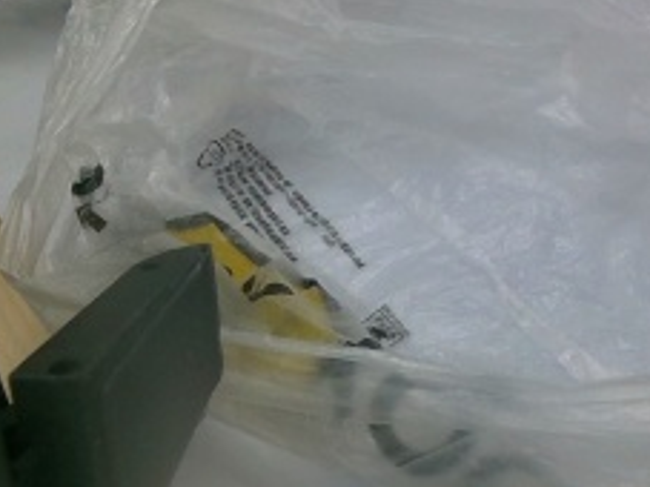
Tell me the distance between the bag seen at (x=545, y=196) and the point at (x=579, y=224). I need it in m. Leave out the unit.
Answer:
0.02
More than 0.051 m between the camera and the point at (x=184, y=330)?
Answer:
Yep.
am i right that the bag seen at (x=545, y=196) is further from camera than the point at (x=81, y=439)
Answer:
Yep.
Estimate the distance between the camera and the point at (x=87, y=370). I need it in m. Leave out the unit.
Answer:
0.07
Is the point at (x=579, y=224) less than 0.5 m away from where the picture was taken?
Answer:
Yep.
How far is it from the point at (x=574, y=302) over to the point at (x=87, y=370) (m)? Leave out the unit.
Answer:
0.18
